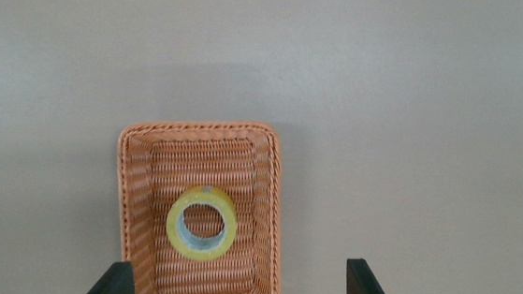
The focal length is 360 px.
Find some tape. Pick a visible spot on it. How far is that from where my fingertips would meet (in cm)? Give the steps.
Where the fingertips would meet: pixel (240, 266), depth ~ 16.4 cm
Tape: pixel (194, 247), depth ~ 58.1 cm
Ahead = object depth - fingertip depth = 58.1 - 16.4 = 41.7 cm
Right of the fingertips ~ -10.2 cm
Down from the fingertips ~ 12.2 cm
Straight-line distance = sqrt(ahead**2 + right**2 + down**2) = sqrt(41.7**2 + (-10.2)**2 + 12.2**2) = 44.6 cm
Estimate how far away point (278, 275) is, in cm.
57.7
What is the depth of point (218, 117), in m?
0.599
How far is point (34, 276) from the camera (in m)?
0.607
